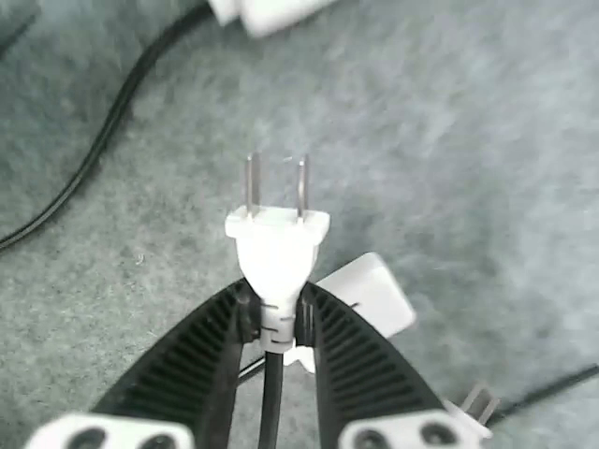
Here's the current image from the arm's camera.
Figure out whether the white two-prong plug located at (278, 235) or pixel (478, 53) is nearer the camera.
The white two-prong plug located at (278, 235)
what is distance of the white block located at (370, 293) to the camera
Around 184 mm
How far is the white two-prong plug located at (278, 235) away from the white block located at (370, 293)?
Around 85 mm
